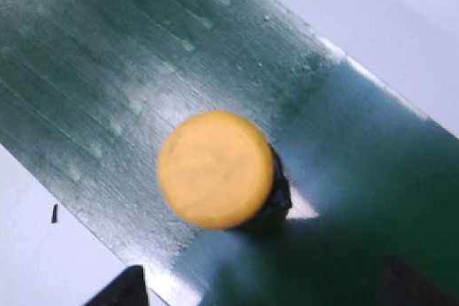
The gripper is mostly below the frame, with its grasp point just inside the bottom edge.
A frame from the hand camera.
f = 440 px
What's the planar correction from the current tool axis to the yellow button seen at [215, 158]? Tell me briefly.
Shift 16 millimeters left and 28 millimeters up.
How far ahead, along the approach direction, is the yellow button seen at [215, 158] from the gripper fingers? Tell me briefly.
32 millimeters forward.
